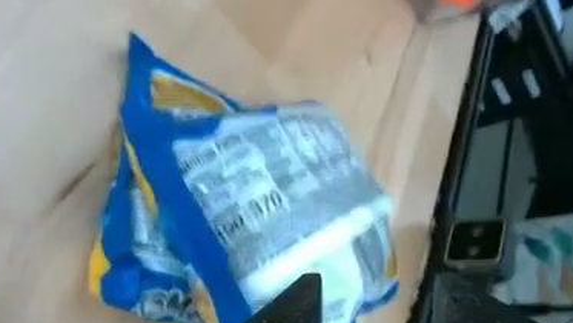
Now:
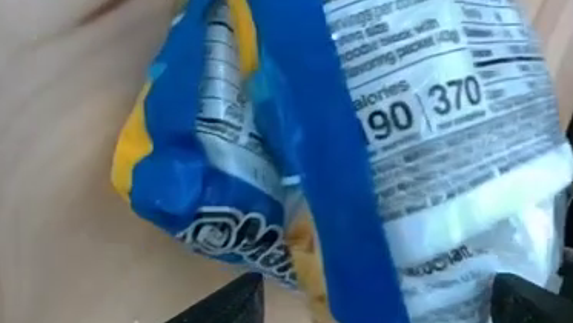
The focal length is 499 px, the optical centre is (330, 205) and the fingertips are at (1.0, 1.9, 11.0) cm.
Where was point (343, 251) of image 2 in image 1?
[222, 301]
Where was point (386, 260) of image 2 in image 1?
[244, 301]
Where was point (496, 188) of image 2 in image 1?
[302, 247]
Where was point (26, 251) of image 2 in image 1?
out of view
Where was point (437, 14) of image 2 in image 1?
[248, 163]
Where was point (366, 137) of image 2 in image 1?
[221, 237]
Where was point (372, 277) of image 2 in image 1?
[240, 313]
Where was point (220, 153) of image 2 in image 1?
[148, 261]
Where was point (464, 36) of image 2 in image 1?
[266, 170]
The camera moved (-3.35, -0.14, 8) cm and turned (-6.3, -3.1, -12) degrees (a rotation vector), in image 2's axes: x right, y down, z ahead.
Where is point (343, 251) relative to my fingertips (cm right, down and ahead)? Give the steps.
In image 1: (222, 301)
Lens distortion: small
With the camera's turn undone = (222, 301) rotated by (6.3, 3.1, 12) degrees = (239, 224)
Disparity in x = 239 - 343 = -104 px
Pixels from centre = 239 - 330 = -91 px
Depth = (focal length * move right - pixels from centre * move ahead) / disparity = (499 * (-3.35) - (-91) * 8) / (-104) = (-1671.65 - (-728)) / (-104) = -943.65 / (-104) = 9.1 cm
Right of the camera = (x - centre x) * depth / focal length = (343 - 330) * 9.1 / 499 = 0.2 cm
Down from the camera = (y - centre y) * depth / focal length = (251 - 205) * 9.1 / 499 = 0.8 cm
Offset = (right, down, depth) - fingertips = (0.2, 0.8, 9.1) - (1.0, 1.9, 11.0) = (-0.8, -1.1, -1.9) cm
Would closing now pinch that exact spot? maybe
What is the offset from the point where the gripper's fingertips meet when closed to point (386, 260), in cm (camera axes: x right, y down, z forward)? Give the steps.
In image 1: (244, 301)
Lens distortion: small
With the camera's turn undone = (244, 301) rotated by (6.3, 3.1, 12) degrees = (260, 228)
Disparity in x = 260 - 386 = -126 px
Pixels from centre = 260 - 330 = -70 px
Depth = (focal length * move right - pixels from centre * move ahead) / disparity = (499 * (-3.35) - (-70) * 8) / (-126) = (-1671.65 - (-560)) / (-126) = -1111.65 / (-126) = 8.8 cm
Right of the camera = (x - centre x) * depth / focal length = (386 - 330) * 8.8 / 499 = 1.0 cm
Down from the camera = (y - centre y) * depth / focal length = (260 - 205) * 8.8 / 499 = 1.0 cm
Offset = (right, down, depth) - fingertips = (1.0, 1.0, 8.8) - (1.0, 1.9, 11.0) = (0.0, -0.9, -2.2) cm
Would closing now pinch that exact spot? maybe
